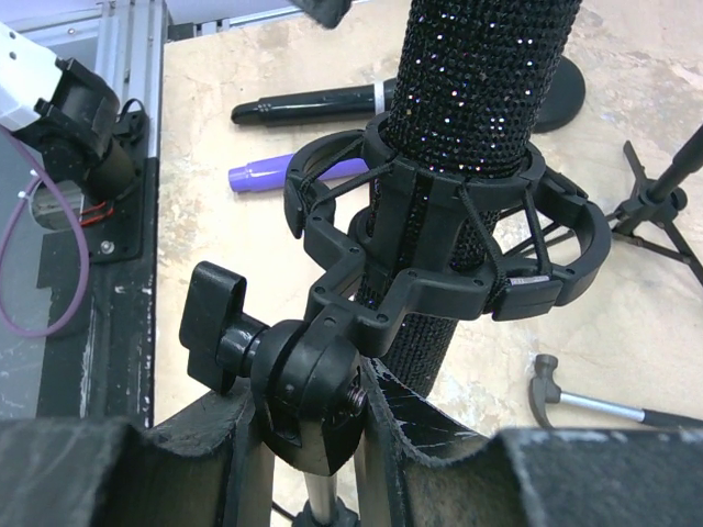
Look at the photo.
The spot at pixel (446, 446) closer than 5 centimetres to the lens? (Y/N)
N
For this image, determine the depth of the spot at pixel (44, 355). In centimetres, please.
45.1 centimetres
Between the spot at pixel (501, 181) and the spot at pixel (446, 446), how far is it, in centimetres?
9.1 centimetres
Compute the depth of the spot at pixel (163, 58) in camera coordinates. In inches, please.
24.3 inches
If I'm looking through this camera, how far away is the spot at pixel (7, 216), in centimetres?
52.4 centimetres
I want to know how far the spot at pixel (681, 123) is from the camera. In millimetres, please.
511 millimetres
